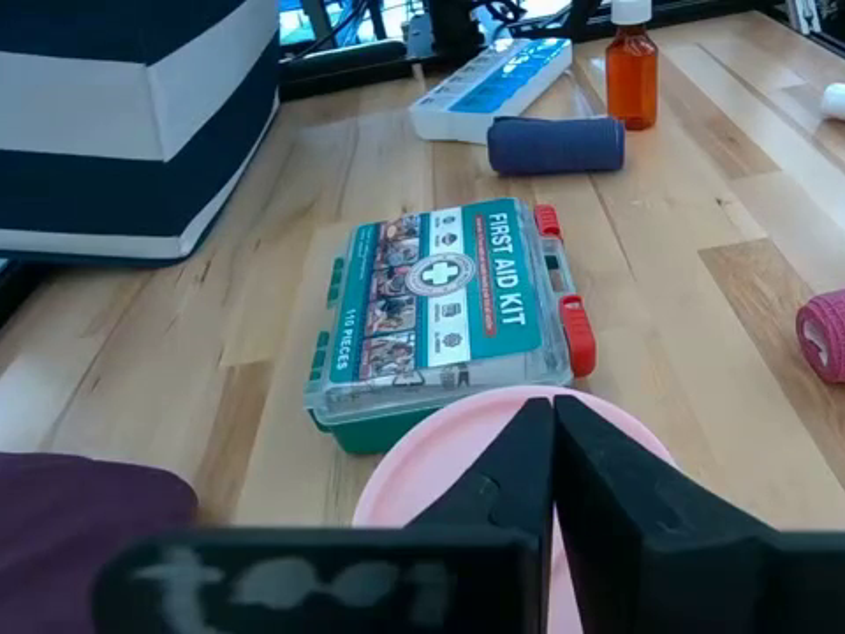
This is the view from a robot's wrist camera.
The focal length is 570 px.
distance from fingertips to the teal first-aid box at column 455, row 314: 18.2cm
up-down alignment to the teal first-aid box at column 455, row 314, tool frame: down: 3.9cm
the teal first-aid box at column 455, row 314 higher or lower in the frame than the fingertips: higher
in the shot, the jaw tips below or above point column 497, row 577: above
